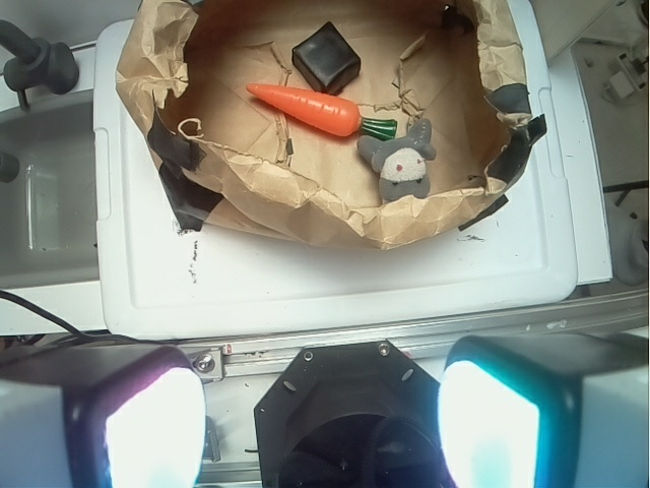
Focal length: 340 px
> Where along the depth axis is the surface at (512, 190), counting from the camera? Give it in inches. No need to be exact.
11
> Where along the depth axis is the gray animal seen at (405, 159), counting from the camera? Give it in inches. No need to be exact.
9
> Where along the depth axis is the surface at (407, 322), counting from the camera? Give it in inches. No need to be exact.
11
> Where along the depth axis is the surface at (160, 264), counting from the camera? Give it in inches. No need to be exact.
11
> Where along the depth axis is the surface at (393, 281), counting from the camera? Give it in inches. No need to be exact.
11
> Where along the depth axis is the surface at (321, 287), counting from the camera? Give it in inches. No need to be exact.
11
